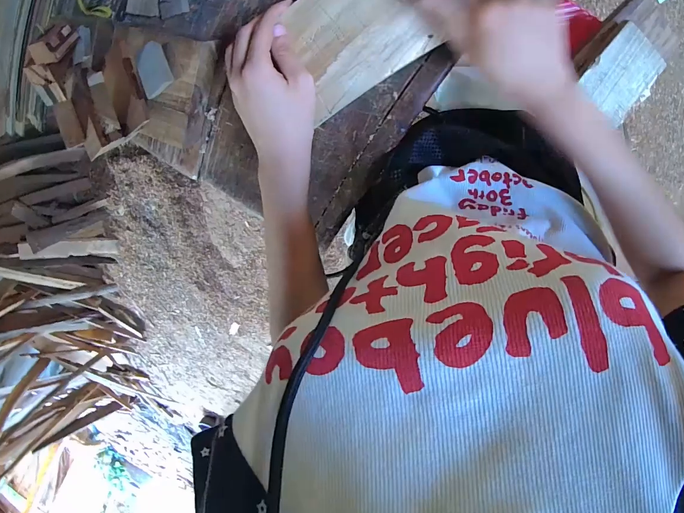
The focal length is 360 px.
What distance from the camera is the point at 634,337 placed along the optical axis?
4.62 inches

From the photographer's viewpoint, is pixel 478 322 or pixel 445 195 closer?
pixel 478 322

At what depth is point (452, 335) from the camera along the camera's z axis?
15.3 cm

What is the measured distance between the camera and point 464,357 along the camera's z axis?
146 millimetres

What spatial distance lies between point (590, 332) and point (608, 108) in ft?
1.982

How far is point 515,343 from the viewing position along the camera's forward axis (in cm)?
13.9

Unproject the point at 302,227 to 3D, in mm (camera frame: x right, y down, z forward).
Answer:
(-34, -24, 303)

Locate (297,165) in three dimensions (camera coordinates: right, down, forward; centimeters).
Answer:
(-3.6, -7.0, 27.9)

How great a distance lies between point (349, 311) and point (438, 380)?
0.060m

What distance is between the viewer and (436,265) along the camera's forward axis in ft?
0.616

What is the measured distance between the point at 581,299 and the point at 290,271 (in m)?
0.234

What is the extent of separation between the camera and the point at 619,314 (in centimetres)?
12.5

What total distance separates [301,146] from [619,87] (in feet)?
1.971

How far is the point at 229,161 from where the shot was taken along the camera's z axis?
0.374 m

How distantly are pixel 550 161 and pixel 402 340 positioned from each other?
0.273m

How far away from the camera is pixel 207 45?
291 millimetres

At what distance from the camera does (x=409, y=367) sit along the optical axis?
154 millimetres

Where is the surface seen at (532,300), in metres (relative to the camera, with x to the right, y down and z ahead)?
(0.084, 0.020, 0.145)

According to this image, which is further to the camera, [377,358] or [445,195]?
[445,195]

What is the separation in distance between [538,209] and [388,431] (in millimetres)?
225
